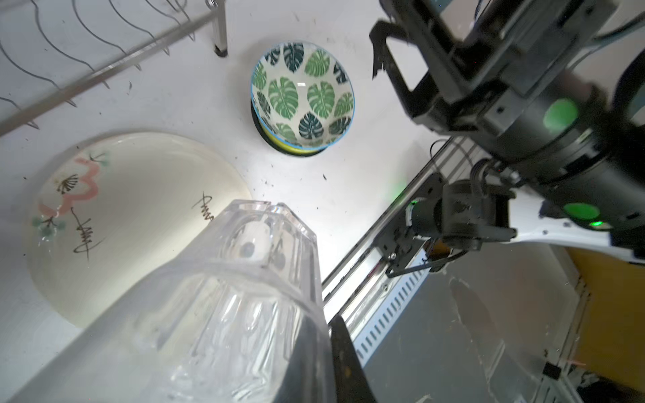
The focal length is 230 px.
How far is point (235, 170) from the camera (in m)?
0.270
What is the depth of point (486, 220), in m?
0.277
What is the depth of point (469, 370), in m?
0.425
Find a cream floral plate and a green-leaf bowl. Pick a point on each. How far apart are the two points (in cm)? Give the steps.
Cream floral plate: pixel (133, 217), depth ~ 24.4 cm
Green-leaf bowl: pixel (303, 97), depth ~ 31.0 cm
Gap across the image ~ 23.2 cm
Depth gap = 31.0 - 24.4 = 6.6 cm
Distance = sqrt(gap across the image**2 + depth gap**2) = sqrt(23.2**2 + 6.6**2) = 24.1 cm
